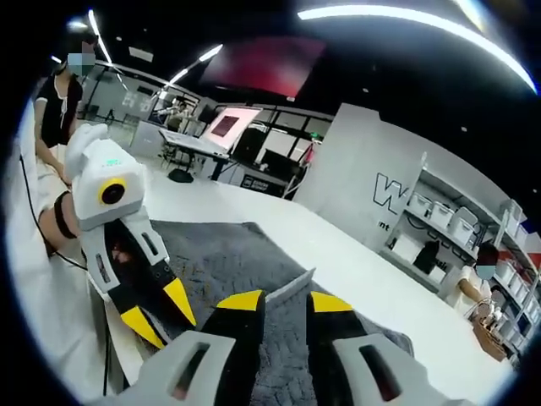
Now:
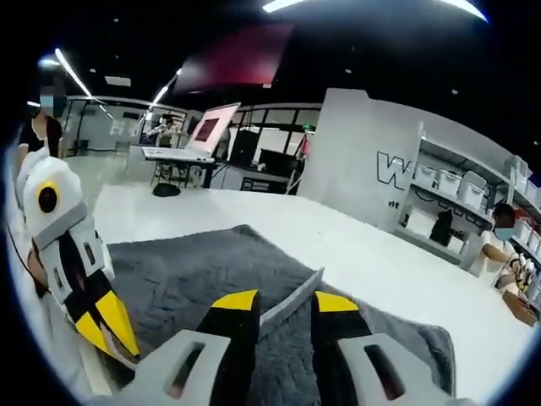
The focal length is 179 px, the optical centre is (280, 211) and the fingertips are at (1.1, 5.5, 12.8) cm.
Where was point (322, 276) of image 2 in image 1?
[312, 276]
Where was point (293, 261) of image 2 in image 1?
[291, 260]
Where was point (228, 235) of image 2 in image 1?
[238, 229]
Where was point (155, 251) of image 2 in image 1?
[178, 232]
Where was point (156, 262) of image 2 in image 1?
[181, 242]
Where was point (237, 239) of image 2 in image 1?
[245, 234]
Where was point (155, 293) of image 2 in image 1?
[185, 268]
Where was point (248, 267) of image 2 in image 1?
[256, 258]
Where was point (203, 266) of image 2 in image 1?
[219, 251]
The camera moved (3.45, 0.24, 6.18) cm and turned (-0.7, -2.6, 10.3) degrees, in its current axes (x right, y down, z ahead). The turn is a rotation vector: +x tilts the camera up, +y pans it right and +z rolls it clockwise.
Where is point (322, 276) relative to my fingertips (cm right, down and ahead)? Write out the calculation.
Match in image 1: (312, 276)
Lens distortion: small
With the camera's turn undone = (312, 276) rotated by (0.7, 2.6, -10.3) degrees = (331, 267)
Shift in x = 331 - 322 = 9 px, too small to triangulate
Depth by eye ≈ 29.0 cm
Right of the camera ≈ 7.3 cm
Down from the camera ≈ 11.5 cm
Offset = (right, down, depth) - fingertips = (7.3, 11.5, 29.0) - (1.1, 5.5, 12.8) = (6.2, 6.0, 16.2) cm
Between the fingers? no
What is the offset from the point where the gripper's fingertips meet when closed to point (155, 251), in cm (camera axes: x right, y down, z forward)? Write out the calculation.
Match in image 1: (178, 232)
Lens distortion: too large to triangulate
Depth by eye ≈ 21.0 cm
Right of the camera ≈ -18.4 cm
Down from the camera ≈ 6.0 cm
Offset = (right, down, depth) - fingertips = (-18.4, 6.0, 21.0) - (1.1, 5.5, 12.8) = (-19.5, 0.5, 8.2) cm
Between the fingers? no
